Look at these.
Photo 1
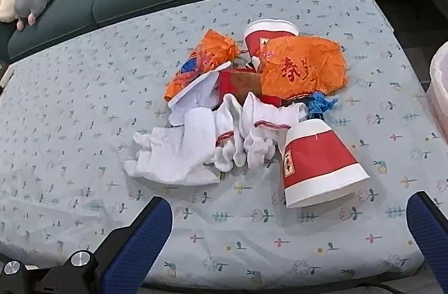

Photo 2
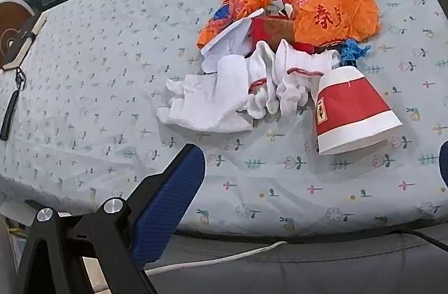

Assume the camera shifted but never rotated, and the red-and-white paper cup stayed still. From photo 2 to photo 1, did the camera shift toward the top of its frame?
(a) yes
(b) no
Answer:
a
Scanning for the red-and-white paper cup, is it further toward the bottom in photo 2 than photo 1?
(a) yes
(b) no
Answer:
b
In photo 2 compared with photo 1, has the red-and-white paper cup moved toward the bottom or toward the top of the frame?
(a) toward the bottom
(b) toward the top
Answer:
b
